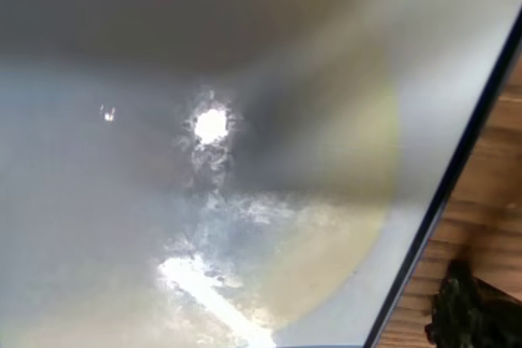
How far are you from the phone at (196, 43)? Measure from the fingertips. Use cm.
5.6 cm
